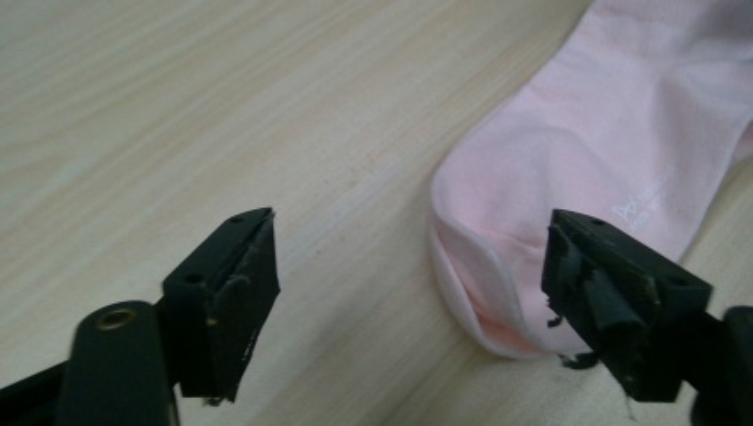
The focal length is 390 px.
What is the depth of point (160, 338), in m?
0.06
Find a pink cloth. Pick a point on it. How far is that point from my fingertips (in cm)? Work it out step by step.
Where the fingertips would meet: pixel (411, 235), depth ≈ 11.2 cm
Pink cloth: pixel (618, 137), depth ≈ 15.3 cm
Forward = object depth − fingertip depth = 15.3 − 11.2 = 4.1 cm
Right of the fingertips ≈ 8.7 cm
Down from the fingertips ≈ -3.7 cm
Distance = √(forward² + right² + down²) = √(4.1² + 8.7² + (-3.7)²) = 10.3 cm
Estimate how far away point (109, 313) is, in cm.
6.5
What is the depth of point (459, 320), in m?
0.12
